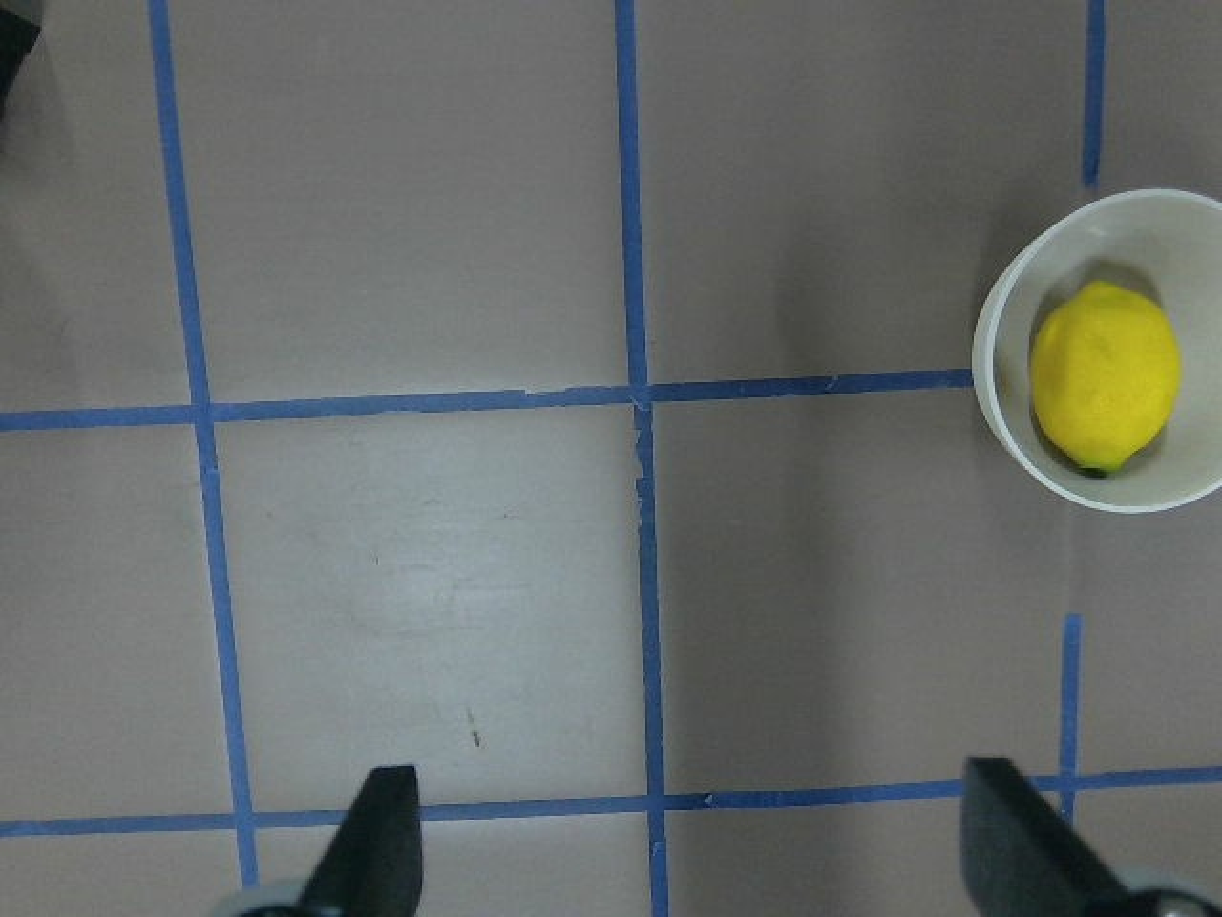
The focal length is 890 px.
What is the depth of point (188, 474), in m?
0.487
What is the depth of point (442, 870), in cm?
52.2
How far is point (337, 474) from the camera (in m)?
0.488
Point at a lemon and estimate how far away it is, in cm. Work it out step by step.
Position in the image: (1104, 375)
Edge pixels: (1052, 312), (1156, 437)
Span in the image = √((1156 − 1052)² + (437 − 312)²) = 163 px
Physical span ≈ 7.8 cm
Distance from the camera = focal length × physical span / span in the image = 890 × 7.8 / 163 = 42.6 cm
